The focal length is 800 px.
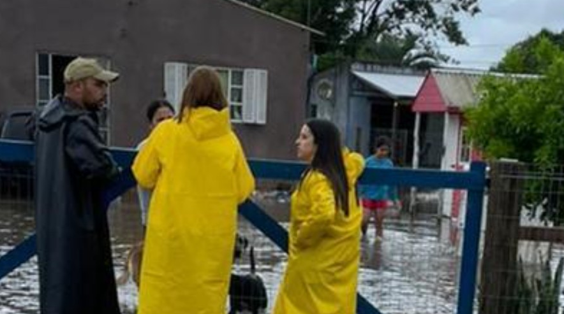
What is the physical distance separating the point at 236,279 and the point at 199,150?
6.98 ft

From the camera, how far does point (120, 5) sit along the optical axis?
1998 cm

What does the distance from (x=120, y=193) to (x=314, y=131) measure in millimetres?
1398

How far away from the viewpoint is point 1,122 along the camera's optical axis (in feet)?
53.1

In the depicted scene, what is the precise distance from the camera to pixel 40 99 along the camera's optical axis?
19.6 m

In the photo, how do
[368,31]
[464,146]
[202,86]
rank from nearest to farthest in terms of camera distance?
1. [202,86]
2. [464,146]
3. [368,31]

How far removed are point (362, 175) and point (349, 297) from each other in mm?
816

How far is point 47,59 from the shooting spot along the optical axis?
64.4 feet

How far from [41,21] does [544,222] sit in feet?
50.9

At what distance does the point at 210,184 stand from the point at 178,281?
61cm

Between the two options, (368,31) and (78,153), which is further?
(368,31)

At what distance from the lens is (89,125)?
5037 millimetres

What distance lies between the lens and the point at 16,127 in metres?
11.4

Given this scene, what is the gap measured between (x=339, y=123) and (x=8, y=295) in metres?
22.0

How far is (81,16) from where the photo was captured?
1974 centimetres

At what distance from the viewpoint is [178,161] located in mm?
4785

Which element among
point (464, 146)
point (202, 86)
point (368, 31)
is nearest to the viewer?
point (202, 86)

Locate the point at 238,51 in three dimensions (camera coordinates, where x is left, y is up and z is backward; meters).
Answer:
(1.14, 2.77, -21.23)

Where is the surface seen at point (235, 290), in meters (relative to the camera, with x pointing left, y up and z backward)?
(0.38, -1.12, -6.65)

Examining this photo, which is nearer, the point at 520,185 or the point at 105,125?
the point at 520,185

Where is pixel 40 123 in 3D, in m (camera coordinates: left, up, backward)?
(1.52, 0.21, -5.11)

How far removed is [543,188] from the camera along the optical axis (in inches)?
254

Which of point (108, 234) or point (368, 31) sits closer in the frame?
point (108, 234)
